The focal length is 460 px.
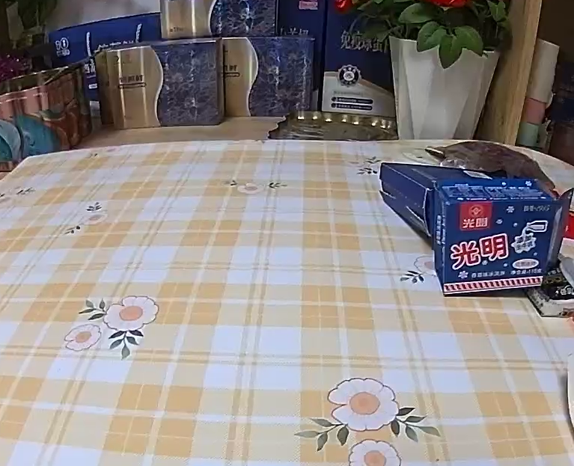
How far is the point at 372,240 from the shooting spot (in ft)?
1.322

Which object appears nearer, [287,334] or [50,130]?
[287,334]

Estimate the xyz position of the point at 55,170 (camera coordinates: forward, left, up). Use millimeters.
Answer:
(587, 320, 102)

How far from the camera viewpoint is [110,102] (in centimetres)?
84.9

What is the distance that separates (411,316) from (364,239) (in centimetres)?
11.0

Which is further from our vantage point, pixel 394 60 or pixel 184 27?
pixel 184 27

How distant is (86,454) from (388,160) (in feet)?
1.660

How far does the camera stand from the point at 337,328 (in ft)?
0.974

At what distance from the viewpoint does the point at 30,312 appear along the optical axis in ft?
1.020

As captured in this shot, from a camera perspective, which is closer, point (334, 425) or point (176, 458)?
point (176, 458)

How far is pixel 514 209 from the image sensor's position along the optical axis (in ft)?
0.955

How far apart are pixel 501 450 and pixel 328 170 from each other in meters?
0.402

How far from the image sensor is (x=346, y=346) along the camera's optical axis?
0.282m

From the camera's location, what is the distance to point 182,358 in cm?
27.1

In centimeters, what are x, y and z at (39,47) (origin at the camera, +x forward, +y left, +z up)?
(85.9, 53.9, 44.2)

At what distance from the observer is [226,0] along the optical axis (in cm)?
76.9

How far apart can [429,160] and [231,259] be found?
312 millimetres
